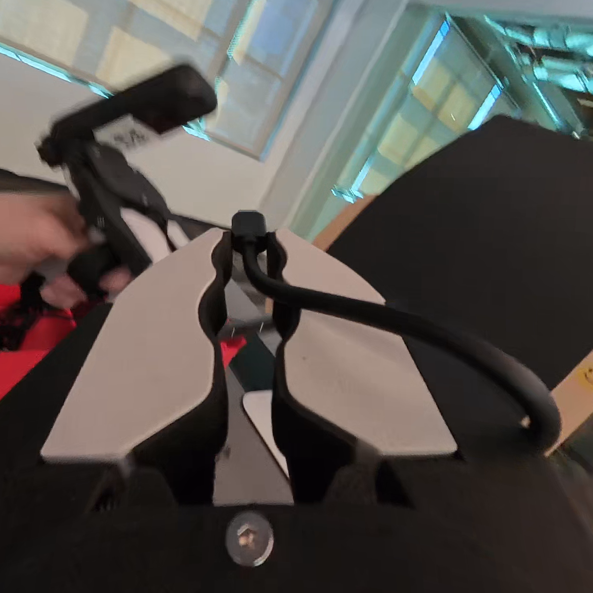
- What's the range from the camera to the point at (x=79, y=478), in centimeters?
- 6.1 cm.
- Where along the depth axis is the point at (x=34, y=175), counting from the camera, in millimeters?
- 2516 mm.
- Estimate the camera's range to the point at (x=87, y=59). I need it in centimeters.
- 237.1 cm.
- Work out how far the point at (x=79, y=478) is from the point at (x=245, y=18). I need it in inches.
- 138.6 in.
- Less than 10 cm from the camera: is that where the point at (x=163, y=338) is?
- Yes.
